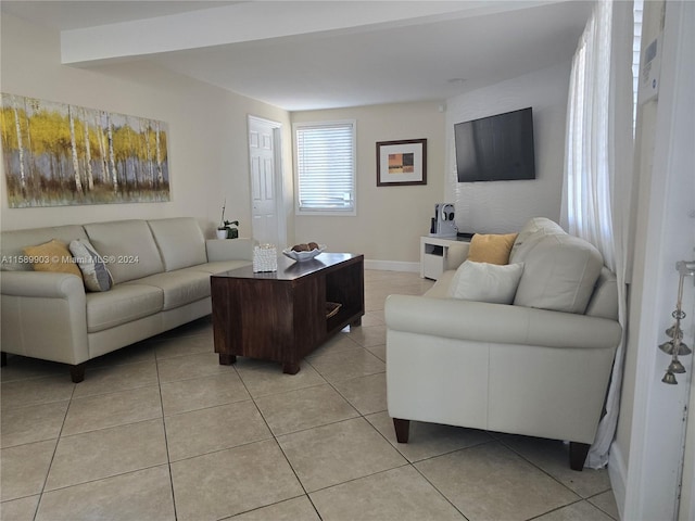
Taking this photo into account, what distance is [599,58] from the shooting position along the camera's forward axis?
2445 millimetres

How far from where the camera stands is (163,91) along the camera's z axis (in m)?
4.48

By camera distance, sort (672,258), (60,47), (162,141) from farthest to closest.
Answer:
1. (162,141)
2. (60,47)
3. (672,258)

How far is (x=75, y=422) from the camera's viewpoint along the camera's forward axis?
2.33m

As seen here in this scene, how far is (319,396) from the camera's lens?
103 inches

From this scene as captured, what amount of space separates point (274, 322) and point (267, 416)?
65 centimetres

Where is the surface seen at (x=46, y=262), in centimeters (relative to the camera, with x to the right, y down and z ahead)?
(-188, 1, 290)

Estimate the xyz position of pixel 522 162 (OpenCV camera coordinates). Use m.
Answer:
(1.81, -1.01, 4.80)

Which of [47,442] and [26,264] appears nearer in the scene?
[47,442]

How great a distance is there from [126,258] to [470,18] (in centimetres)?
313

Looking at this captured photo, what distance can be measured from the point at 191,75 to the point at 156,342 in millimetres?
2755

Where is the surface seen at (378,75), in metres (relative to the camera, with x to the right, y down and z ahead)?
(0.32, -1.89, 4.76)

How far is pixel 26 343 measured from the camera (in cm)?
287

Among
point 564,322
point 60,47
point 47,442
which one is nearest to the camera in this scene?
point 564,322

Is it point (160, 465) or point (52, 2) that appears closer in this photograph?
point (160, 465)

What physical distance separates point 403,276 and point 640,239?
4600mm

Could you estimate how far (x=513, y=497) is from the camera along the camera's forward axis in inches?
68.3

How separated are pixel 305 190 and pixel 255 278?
4.29 metres

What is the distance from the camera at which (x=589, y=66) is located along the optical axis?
111 inches

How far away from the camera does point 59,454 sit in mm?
2049

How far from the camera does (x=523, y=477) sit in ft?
6.10

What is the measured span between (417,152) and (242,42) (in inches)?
140

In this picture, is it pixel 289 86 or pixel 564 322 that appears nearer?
pixel 564 322
